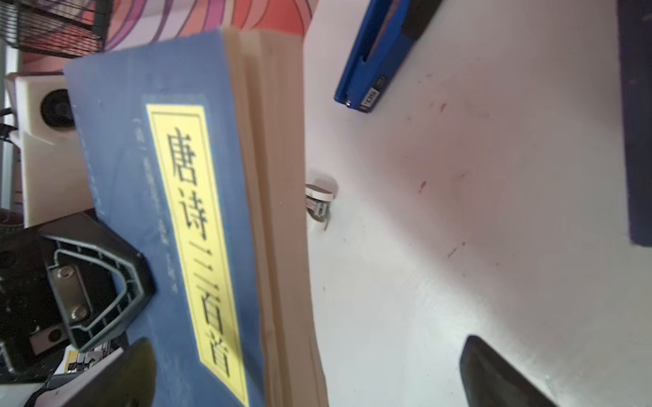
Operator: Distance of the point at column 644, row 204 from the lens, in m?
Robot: 0.143 meters
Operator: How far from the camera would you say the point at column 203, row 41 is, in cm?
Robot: 6.2 centimeters
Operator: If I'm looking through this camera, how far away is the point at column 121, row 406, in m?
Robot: 0.076 meters
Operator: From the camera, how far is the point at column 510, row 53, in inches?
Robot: 9.0 inches
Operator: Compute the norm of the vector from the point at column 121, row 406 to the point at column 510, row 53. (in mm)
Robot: 279 millimeters
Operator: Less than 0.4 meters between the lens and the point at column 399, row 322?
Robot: yes
